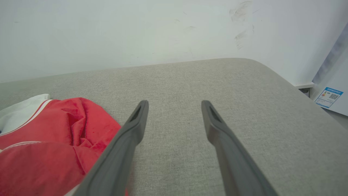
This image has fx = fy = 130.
- I need to know which is nearer the camera, pixel (112, 9) or pixel (262, 60). Tell me briefly.
- I'd say pixel (112, 9).
- what depth is the red cloth near (54, 135) at
Tell me briefly.
- 18.5 cm.
- Calculate the distance from the pale wall near (108, 33) to the red cloth near (54, 135). Tell me briefly.
- Estimated: 44.8 cm.
